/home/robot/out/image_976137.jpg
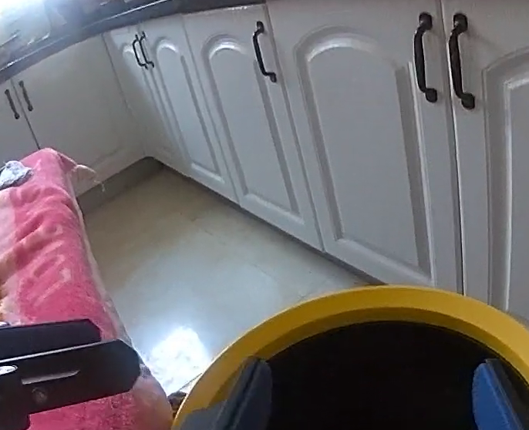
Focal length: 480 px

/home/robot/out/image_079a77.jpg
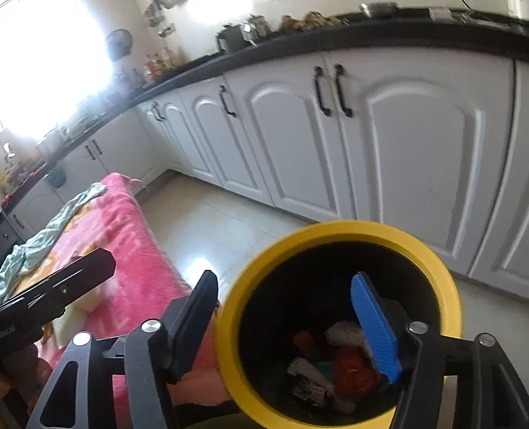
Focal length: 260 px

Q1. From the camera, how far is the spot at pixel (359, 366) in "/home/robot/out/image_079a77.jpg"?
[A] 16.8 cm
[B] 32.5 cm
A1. B

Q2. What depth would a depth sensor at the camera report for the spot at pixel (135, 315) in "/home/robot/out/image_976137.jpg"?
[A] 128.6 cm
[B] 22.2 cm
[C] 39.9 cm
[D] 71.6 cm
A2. A

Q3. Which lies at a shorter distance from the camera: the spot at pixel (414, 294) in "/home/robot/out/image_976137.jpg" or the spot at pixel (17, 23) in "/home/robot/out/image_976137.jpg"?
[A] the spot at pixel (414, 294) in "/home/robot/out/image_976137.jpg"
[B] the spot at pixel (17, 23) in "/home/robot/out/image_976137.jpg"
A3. A

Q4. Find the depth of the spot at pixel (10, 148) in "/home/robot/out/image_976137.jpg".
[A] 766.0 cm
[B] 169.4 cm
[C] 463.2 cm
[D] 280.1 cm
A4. B

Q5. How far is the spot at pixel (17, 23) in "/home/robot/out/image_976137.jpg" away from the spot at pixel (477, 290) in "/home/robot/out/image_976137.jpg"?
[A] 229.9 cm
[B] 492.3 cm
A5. A

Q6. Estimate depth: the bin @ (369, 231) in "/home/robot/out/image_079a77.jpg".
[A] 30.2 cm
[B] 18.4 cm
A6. A

